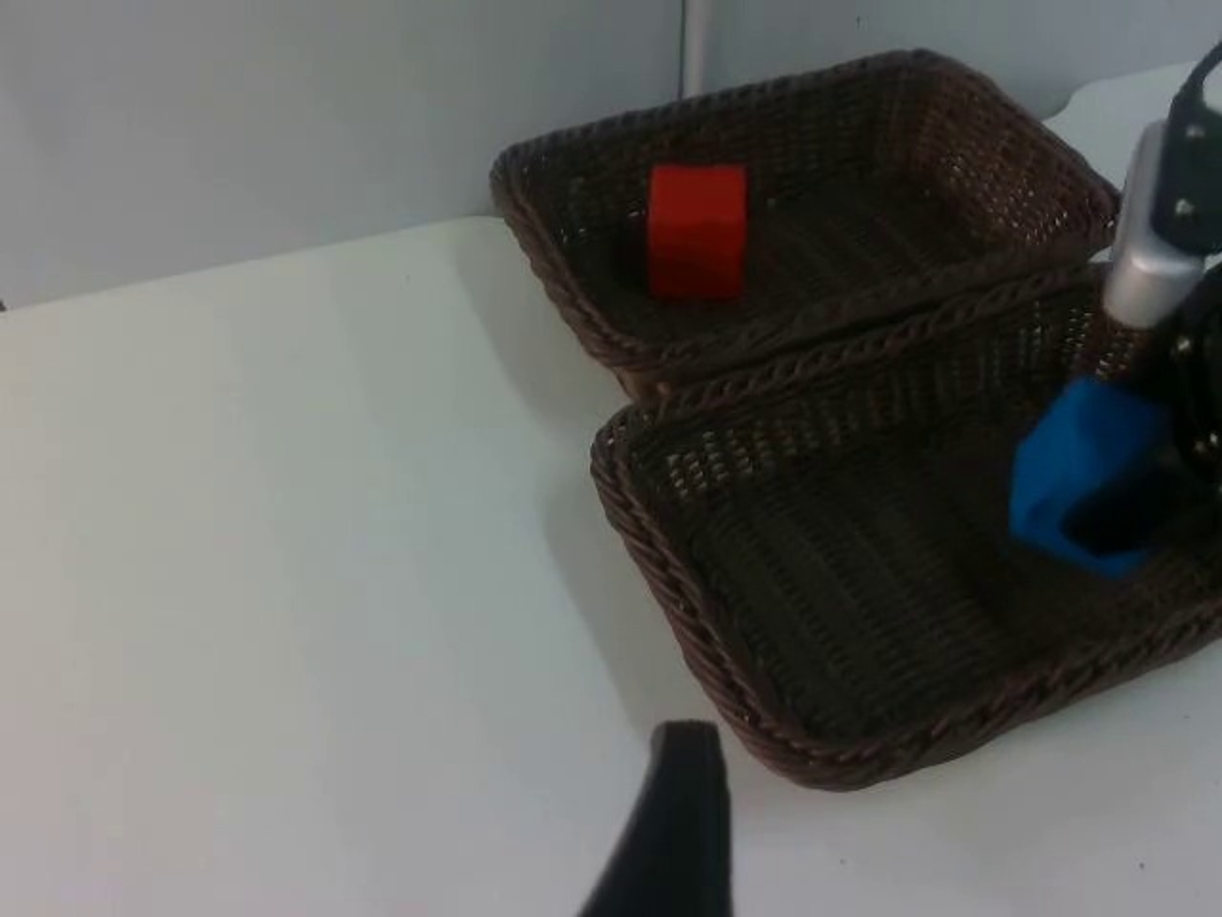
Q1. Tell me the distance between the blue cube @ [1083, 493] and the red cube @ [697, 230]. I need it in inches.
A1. Around 9.2 in.

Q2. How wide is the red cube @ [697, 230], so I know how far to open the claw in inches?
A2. Around 2.0 in, I'd say.

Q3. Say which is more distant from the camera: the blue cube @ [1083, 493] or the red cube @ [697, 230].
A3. That would be the red cube.

